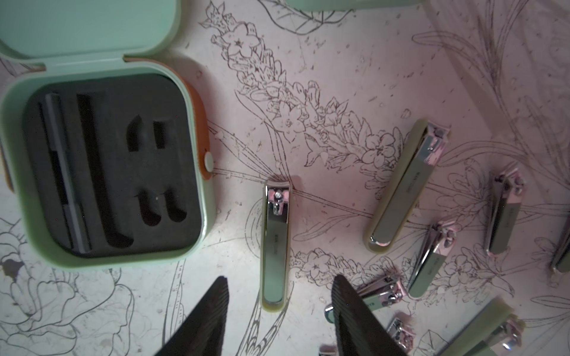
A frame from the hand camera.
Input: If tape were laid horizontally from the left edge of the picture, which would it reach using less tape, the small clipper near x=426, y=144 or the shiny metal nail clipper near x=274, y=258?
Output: the shiny metal nail clipper
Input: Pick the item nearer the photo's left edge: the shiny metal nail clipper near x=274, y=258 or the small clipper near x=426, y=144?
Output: the shiny metal nail clipper
